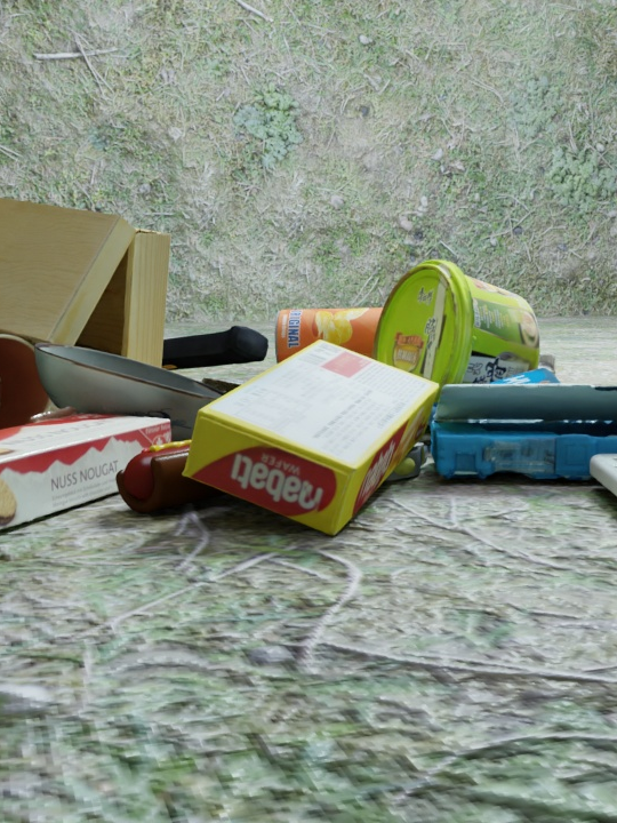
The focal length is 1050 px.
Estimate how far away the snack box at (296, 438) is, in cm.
62.8
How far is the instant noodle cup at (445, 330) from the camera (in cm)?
92.1
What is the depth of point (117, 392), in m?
0.748
